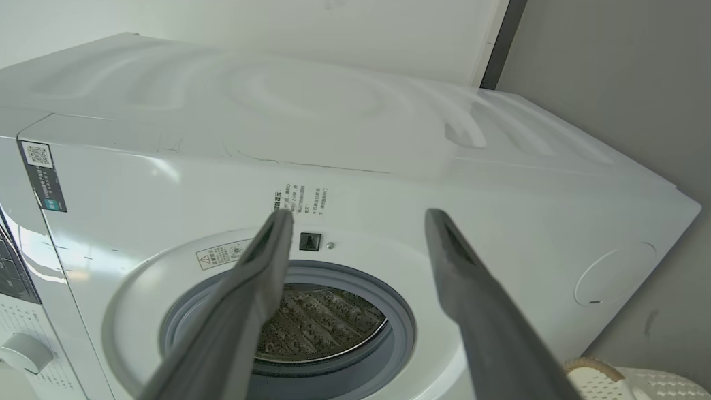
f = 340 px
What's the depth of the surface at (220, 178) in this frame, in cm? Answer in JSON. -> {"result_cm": 28.7}
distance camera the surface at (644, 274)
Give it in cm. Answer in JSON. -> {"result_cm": 42.7}
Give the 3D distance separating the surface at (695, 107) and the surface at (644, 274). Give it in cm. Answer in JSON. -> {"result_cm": 22.5}
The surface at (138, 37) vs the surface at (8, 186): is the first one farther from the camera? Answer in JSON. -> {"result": true}
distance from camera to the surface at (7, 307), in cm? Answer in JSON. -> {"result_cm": 36.1}
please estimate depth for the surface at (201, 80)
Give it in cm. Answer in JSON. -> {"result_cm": 45.6}
